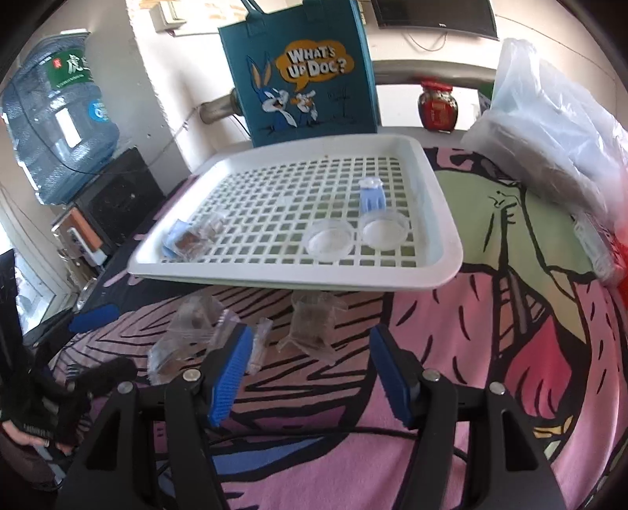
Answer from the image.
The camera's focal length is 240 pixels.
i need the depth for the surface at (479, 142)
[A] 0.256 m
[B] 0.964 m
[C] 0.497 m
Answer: [A] 0.256 m
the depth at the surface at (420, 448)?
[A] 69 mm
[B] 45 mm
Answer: [B] 45 mm
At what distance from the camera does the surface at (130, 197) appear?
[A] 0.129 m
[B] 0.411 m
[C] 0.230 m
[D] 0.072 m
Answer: [B] 0.411 m
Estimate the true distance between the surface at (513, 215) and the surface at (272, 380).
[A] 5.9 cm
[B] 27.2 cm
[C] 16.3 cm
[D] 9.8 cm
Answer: [B] 27.2 cm
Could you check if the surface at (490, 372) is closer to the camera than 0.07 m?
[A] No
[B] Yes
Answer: [A] No
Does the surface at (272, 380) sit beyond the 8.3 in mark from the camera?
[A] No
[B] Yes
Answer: [A] No
